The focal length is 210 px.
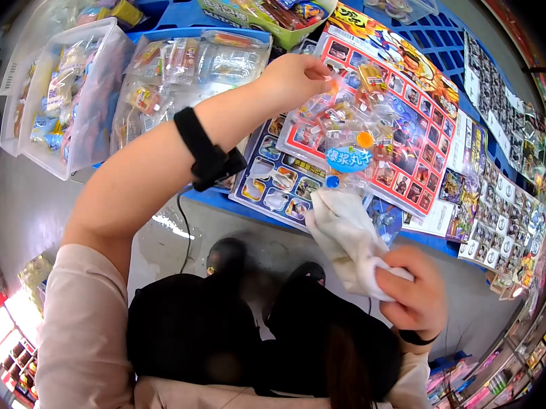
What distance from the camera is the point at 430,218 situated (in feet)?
1.327

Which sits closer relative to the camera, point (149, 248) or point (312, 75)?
point (312, 75)

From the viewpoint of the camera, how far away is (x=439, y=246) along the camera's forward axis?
16.83 inches

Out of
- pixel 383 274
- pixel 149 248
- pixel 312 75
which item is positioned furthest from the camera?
pixel 149 248

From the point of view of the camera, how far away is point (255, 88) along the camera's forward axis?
17.8 centimetres

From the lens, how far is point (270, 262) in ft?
1.894

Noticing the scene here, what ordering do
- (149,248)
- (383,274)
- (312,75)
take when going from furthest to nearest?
(149,248), (312,75), (383,274)

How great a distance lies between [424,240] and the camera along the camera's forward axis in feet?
1.378

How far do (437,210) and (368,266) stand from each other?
16.44 inches

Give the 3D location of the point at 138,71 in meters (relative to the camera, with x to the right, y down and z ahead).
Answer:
(-0.229, -0.238, 0.254)

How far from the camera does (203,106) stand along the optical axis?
0.168m

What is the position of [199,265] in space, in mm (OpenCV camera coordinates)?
(-215, 179, 569)

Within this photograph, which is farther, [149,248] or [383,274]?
[149,248]

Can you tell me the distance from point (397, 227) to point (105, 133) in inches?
24.86

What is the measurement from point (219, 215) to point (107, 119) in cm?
36.5

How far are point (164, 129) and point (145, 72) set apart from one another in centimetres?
24.8

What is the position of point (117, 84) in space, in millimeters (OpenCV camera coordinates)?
(-292, -236, 268)

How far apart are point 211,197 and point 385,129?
1.099 ft

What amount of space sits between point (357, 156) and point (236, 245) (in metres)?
0.367

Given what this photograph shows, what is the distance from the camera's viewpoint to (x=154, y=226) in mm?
531

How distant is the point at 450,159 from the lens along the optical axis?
1.189 ft

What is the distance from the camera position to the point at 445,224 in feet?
1.332
